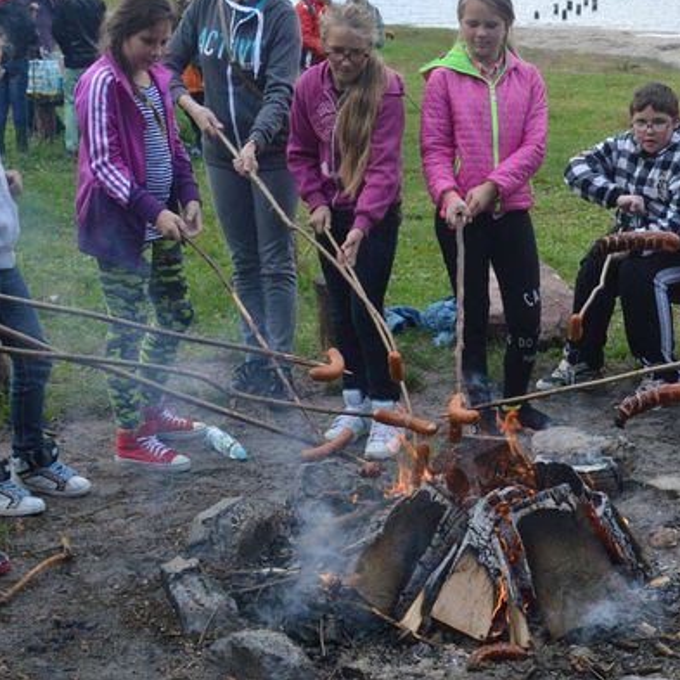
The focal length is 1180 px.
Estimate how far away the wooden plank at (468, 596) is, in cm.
396.1
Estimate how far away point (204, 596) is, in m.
3.982
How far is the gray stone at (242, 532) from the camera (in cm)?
444.9
